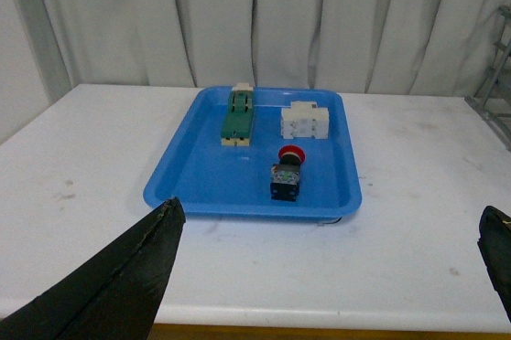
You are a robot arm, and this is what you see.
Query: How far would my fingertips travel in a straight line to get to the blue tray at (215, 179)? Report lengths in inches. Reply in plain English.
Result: Straight-line range from the fingertips to the blue tray: 16.5 in.
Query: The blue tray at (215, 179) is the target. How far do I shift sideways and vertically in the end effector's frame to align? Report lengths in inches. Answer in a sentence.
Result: The alignment correction needed for the blue tray at (215, 179) in gripper coordinates is 4.4 in to the left and 9.7 in down.
